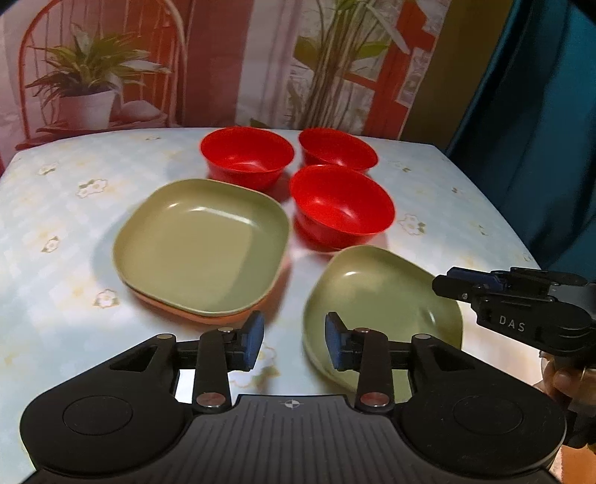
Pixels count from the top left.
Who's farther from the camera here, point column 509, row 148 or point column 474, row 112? Point column 474, row 112.
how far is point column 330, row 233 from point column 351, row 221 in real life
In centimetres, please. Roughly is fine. ~7 cm.
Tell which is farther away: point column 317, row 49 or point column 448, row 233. Point column 317, row 49.
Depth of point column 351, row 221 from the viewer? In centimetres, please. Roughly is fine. ~33 cm.
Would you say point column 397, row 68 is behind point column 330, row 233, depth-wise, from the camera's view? Yep.
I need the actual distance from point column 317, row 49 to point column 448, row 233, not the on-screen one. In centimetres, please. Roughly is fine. ~42 cm.
